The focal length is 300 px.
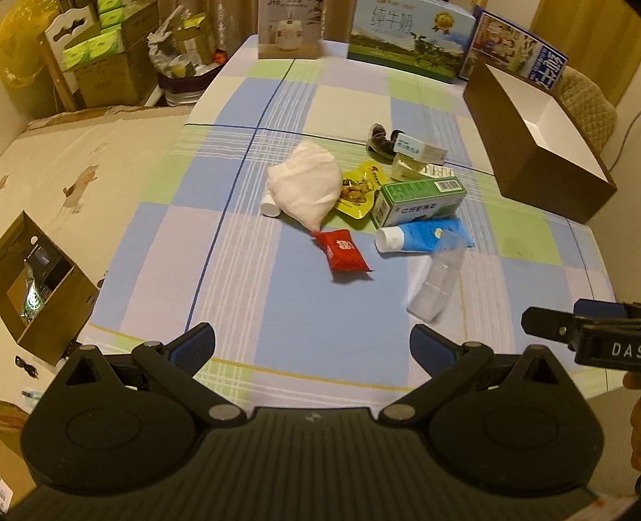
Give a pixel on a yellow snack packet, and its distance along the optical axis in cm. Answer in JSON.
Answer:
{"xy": [358, 188], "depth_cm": 35.6}

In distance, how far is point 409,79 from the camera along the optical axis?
1.922ft

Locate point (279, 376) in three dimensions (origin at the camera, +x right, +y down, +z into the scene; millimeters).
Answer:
(-31, 110, 255)

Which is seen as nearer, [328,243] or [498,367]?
[498,367]

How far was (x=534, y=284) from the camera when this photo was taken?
13.17 inches

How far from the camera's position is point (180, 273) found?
29.7 centimetres

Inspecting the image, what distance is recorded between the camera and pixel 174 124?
2.725ft

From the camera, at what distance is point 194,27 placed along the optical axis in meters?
0.789

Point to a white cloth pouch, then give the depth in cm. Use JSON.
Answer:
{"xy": [305, 188], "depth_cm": 31.8}

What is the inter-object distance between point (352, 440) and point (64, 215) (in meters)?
0.937

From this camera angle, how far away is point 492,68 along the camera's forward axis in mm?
494

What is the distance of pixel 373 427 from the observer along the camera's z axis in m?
0.055

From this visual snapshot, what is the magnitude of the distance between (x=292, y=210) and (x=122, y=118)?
0.966 m

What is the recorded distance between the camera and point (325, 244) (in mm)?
312

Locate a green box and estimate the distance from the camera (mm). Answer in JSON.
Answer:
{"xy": [419, 200], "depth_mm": 312}

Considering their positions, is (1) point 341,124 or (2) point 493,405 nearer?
(2) point 493,405

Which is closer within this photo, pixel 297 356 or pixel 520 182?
pixel 297 356

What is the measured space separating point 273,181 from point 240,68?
40.3cm

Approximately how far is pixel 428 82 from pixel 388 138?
0.303 meters

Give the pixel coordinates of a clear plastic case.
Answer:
[436,281]

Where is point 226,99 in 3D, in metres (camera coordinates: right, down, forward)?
(-0.157, -0.279, 0.470)

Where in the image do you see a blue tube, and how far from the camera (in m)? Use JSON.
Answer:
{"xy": [421, 235], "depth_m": 0.336}

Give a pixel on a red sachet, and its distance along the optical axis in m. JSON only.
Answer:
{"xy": [342, 251], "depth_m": 0.298}
